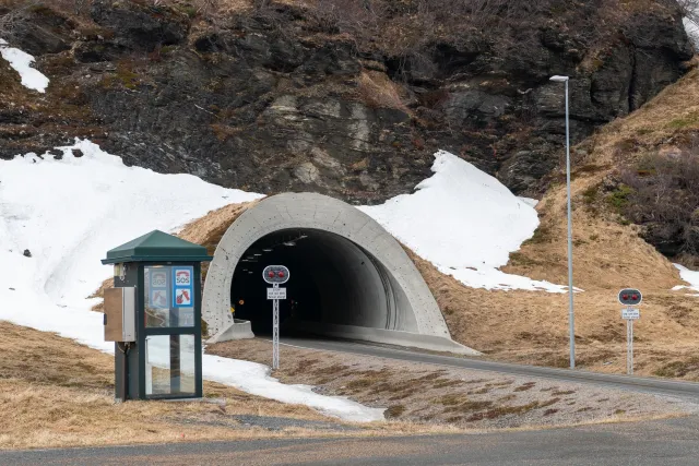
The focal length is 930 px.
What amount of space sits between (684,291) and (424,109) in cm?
2337

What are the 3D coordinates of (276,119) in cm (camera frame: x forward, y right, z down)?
(5569, -437, -683)

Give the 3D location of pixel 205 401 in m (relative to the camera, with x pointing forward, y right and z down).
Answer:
(16.45, -2.55, 2.99)

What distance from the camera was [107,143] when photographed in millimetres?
50562

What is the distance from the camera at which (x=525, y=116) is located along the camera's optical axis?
6262 cm

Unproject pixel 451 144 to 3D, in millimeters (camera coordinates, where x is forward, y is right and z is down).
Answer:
(59844, 6600, -5718)

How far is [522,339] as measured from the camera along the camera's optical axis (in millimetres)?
35844

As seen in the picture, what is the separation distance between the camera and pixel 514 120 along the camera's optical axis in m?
62.3

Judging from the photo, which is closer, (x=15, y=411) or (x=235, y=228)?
(x=15, y=411)

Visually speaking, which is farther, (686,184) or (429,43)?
(429,43)

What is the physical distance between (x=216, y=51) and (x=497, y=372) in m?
39.0

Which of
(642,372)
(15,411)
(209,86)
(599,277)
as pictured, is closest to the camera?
(15,411)

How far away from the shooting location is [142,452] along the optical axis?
11.3 m

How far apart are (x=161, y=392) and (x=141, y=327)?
3.94 feet

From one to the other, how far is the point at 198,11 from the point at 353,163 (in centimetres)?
1499

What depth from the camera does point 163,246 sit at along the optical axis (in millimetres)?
16516

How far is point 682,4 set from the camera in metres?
78.1

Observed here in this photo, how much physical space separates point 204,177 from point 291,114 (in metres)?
7.90

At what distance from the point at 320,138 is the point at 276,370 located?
30.5 metres

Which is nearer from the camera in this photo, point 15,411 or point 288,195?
point 15,411

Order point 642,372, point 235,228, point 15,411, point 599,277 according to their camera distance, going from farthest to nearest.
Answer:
point 599,277
point 235,228
point 642,372
point 15,411

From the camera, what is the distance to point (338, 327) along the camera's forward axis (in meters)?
43.2

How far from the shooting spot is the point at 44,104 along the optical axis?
52312 millimetres
